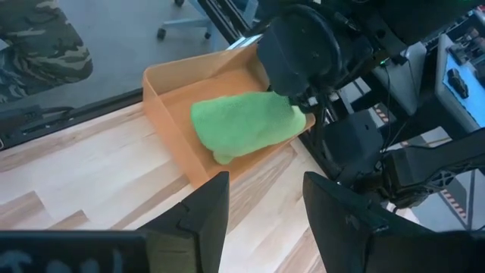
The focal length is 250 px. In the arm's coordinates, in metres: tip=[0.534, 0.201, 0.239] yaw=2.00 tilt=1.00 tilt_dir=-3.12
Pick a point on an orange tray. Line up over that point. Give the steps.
Orange tray: at (224, 73)
Where the gripper would land: (143, 240)
Gap right in the image ≈ 0.091 m
Gap up in the image ≈ 0.310 m
Image right, in the arm's axes = (cos(yaw), sin(yaw)) = (cos(2.00), sin(2.00)) = (-0.416, 0.909)
Image up, in the arm's axes = (-sin(yaw), cos(yaw)) = (-0.909, -0.416)
Move = gap right × image right + gap up × image up = 0.091 × (-0.416, 0.909) + 0.310 × (-0.909, -0.416) = (-0.320, -0.046) m
New position = tip + move = (0.534, 0.201) + (-0.320, -0.046) = (0.214, 0.155) m
Distance to move = √((-0.320)² + (-0.046)²) = 0.323 m
Lined up before the move (within 0.02 m)? 0.323 ≥ 0.02, so no
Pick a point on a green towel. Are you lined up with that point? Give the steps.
Green towel: at (243, 122)
Where the gripper would land: (143, 240)
Gap right in the image ≈ 0.063 m
Gap up in the image ≈ 0.122 m
Image right, in the arm's axes = (cos(yaw), sin(yaw)) = (cos(2.00), sin(2.00)) = (-0.416, 0.909)
Image up, in the arm's axes = (-sin(yaw), cos(yaw)) = (-0.909, -0.416)
Move = gap right × image right + gap up × image up = 0.063 × (-0.416, 0.909) + 0.122 × (-0.909, -0.416) = (-0.137, 0.007) m
New position = tip + move = (0.534, 0.201) + (-0.137, 0.007) = (0.397, 0.208) m
Distance to move = √((-0.137)² + 0.007²) = 0.137 m
Lined up (within 0.02 m)? 0.137 ≥ 0.02, so no
